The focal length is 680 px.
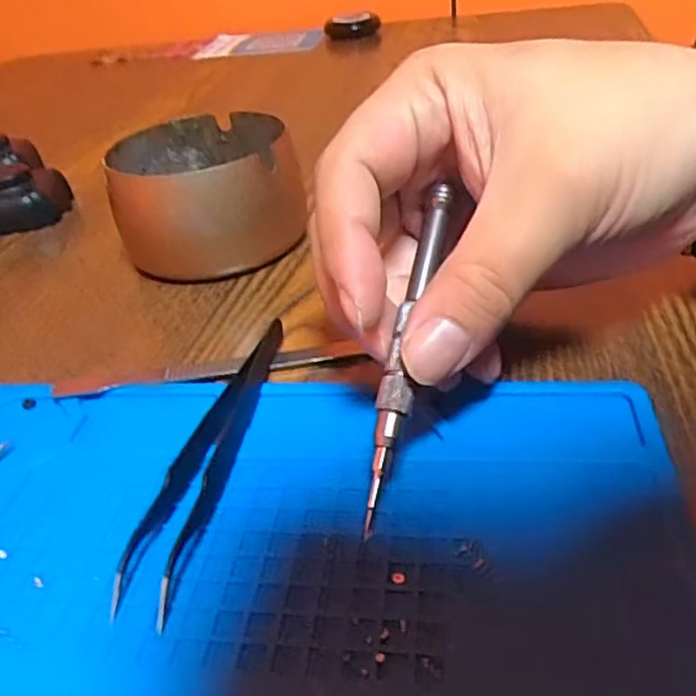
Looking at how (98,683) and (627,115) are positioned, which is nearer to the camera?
(98,683)

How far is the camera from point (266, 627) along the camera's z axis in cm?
15.9

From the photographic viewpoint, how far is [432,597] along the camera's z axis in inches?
6.32

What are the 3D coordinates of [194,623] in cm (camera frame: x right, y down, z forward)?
(-3.7, 6.6, 16.2)

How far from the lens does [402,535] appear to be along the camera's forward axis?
0.175m

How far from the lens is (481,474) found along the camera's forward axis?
0.189 m

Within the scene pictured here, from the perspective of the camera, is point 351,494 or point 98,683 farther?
point 351,494

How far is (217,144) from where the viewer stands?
352mm

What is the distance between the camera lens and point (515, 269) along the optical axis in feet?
0.572

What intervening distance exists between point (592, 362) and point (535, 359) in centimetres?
1.8

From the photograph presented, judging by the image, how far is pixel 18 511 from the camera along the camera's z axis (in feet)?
0.653

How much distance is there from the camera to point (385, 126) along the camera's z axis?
18.9cm

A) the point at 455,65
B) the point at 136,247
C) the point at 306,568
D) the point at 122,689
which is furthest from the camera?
the point at 136,247

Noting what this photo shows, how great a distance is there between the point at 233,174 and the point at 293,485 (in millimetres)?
143

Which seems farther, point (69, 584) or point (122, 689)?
point (69, 584)

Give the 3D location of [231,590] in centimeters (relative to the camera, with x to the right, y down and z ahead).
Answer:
(-2.9, 6.0, 16.8)

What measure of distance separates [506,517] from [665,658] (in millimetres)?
46

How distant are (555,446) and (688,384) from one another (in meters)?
0.055

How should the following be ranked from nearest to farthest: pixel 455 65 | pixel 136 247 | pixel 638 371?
pixel 455 65 < pixel 638 371 < pixel 136 247

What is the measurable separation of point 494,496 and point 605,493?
0.095ft

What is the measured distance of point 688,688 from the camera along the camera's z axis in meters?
0.140

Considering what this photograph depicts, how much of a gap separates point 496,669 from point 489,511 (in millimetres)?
42

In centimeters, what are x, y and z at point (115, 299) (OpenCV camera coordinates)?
(-10.2, -2.1, 29.9)
